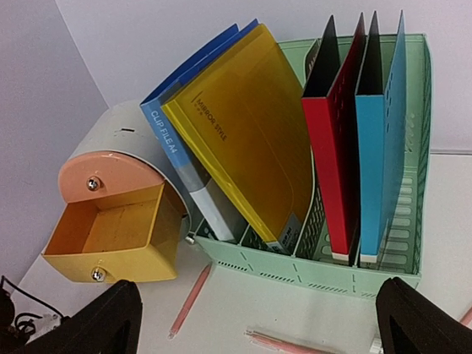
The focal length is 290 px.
Scrolling through this picture from its lower end, which of the red folder at pixel (344,187) or the yellow folder at pixel (238,117) do you come across first?
the red folder
Tearing strips off a print of this image starting at its top, which of the yellow folder at pixel (238,117) or the red folder at pixel (344,187) is torn away first?
the yellow folder
Reading the image from right to left, which do you come to first, the red folder at pixel (344,187) or the yellow folder at pixel (238,117)?
the red folder
If this photo were rotated 90 degrees counterclockwise, would the red folder at pixel (344,187) end up above or below the yellow folder at pixel (238,117)?
above
